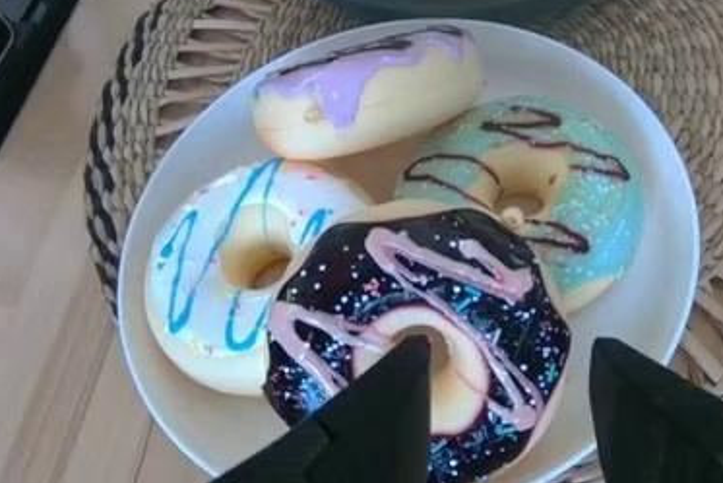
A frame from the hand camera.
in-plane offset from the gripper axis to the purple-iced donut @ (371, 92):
4 centimetres to the left / 4 centimetres up.
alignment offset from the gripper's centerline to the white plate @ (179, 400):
9 centimetres to the left / 4 centimetres down.
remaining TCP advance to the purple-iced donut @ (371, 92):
11 centimetres.
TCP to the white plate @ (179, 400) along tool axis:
7 centimetres.
